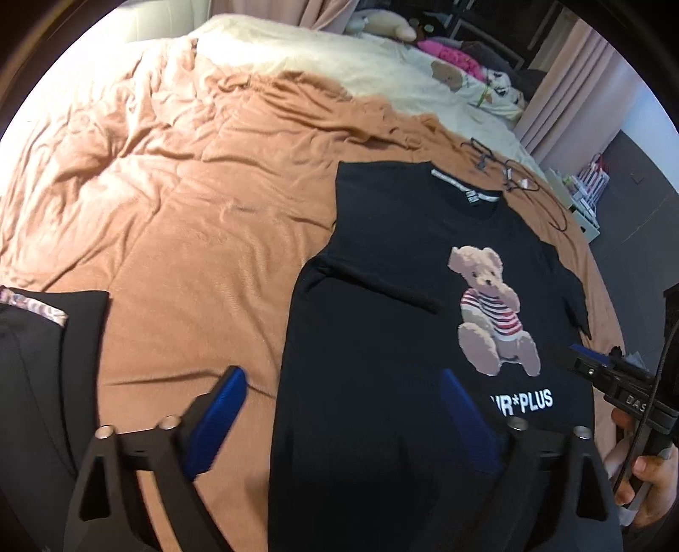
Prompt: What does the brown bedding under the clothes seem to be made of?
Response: Soft, plush fabric

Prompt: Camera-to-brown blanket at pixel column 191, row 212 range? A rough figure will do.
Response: 28 cm

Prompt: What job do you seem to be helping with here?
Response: You seem to be folding clothes on a bed.

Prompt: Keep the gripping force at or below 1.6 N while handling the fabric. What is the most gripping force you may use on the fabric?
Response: 1.6 N

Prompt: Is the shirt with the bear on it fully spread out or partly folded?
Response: It is partly folded, with one side turned in over the body.

